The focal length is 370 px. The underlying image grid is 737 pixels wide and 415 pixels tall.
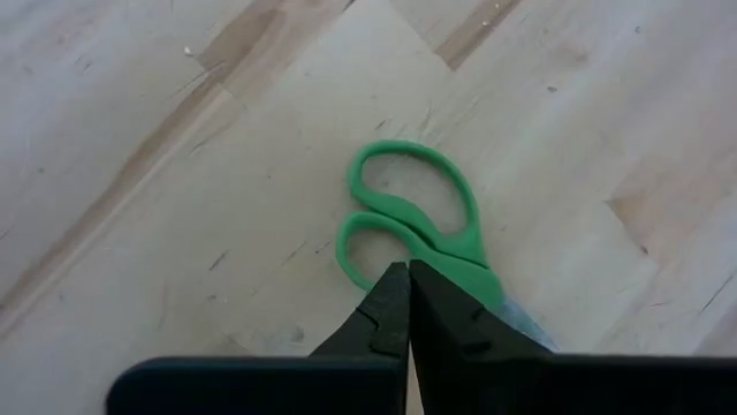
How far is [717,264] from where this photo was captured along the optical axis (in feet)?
0.572

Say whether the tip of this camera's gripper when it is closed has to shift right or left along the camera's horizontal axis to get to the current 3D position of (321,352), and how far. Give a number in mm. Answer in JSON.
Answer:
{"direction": "left", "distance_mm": 18}

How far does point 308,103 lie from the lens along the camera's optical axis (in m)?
0.130

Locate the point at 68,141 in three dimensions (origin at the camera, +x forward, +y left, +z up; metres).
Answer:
(0.115, 0.095, 0.022)

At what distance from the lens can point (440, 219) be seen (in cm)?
14.3

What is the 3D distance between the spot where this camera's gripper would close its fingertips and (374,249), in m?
0.030

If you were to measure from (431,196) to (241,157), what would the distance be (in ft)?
0.228

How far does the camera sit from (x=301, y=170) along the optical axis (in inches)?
5.14

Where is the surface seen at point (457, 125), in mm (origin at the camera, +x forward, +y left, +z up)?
(142, -33, 33)

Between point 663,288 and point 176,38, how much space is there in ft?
0.729

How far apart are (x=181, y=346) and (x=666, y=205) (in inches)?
8.13

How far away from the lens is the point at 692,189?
0.551 feet

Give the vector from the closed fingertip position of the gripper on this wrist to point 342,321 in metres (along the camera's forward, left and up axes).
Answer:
(0.028, 0.021, -0.021)

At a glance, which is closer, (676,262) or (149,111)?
(149,111)

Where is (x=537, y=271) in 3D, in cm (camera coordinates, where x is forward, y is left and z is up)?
(15.4, -6.8, -2.5)

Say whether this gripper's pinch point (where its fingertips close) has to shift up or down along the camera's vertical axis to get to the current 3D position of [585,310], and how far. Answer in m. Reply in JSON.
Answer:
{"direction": "down", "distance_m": 0.024}

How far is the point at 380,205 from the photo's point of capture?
0.135 meters

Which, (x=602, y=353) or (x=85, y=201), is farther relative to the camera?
(x=602, y=353)

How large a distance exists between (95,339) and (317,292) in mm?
73

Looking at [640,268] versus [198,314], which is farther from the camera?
[640,268]

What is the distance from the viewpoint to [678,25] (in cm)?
16.0

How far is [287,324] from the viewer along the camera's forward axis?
133 mm

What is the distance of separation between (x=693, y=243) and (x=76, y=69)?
0.254 meters

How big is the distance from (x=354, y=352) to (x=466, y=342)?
1.9cm

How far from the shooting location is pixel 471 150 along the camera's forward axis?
14.4 cm
